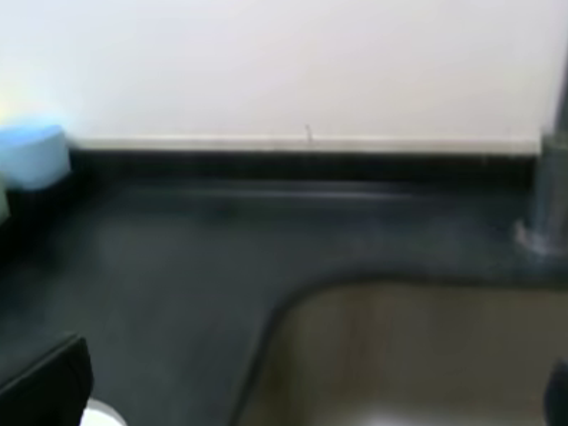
Ranking pixel (224, 253) and pixel (311, 316) by distance from the camera, which comes out farther?
Answer: Pixel (224, 253)
Ranking pixel (557, 182) and pixel (20, 283) by distance from the camera, which comes out farther?
Answer: Pixel (20, 283)
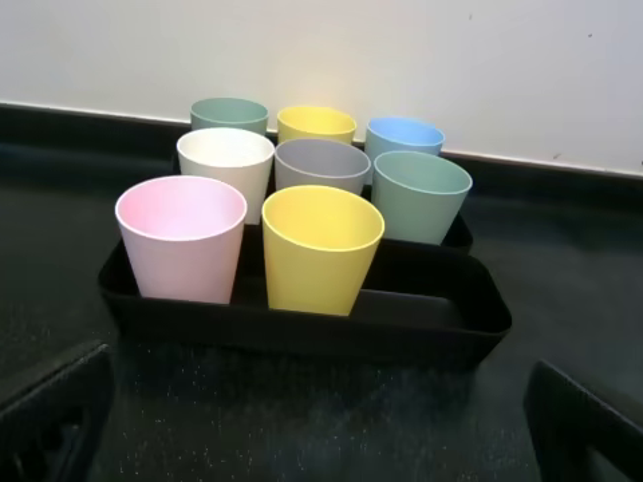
Ranking pixel (572, 285) and pixel (217, 413) by distance from the camera, which comes out farther?
Answer: Pixel (572, 285)
Ranking pixel (323, 34) and pixel (162, 324) by distance from the camera, which comes out farther?
Answer: Pixel (323, 34)
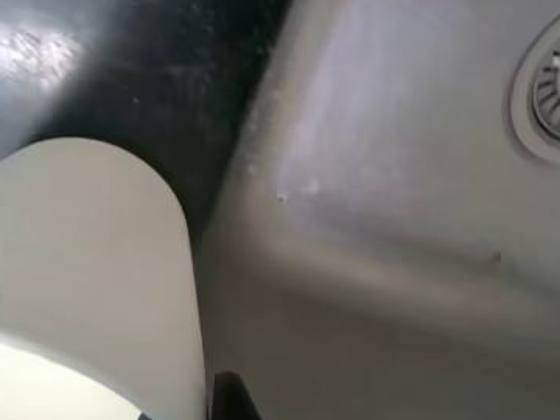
Ranking pixel (203, 170) and pixel (126, 17) by distance from the camera, which comes out farther?
Answer: Pixel (203, 170)
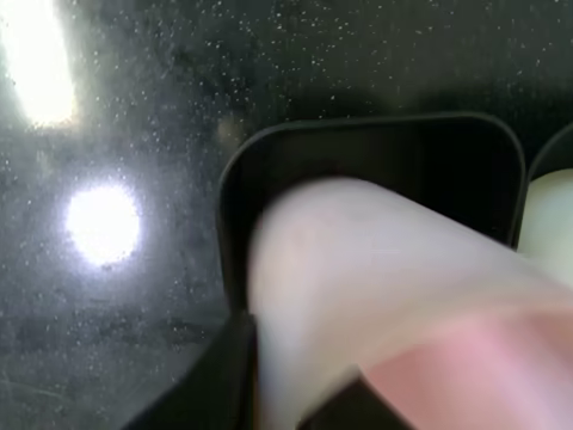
Ranking pixel (100, 93) and pixel (208, 221) by distance from the camera, which comes out farther?
Answer: Pixel (208, 221)
